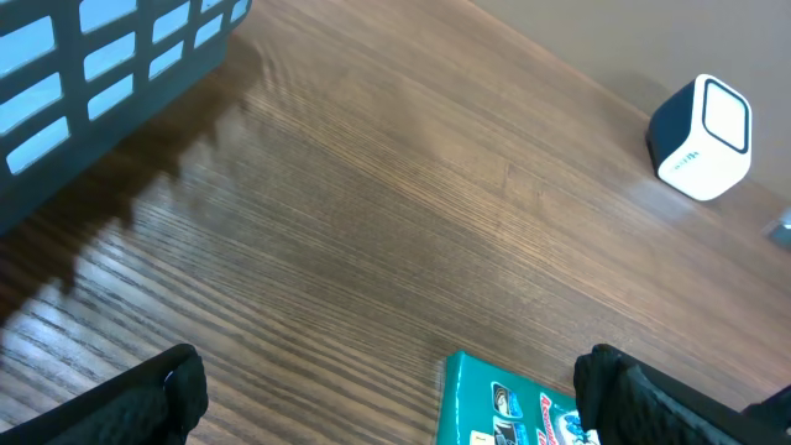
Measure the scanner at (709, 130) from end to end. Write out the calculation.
Real span: about 14.0 cm
Opposite edges: (668, 185), (738, 92)
Span in the image = sqrt((738 - 668)^2 + (185 - 92)^2) = 116 px
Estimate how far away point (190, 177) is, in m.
0.223
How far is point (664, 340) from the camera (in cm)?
31.8
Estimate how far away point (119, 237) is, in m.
0.191
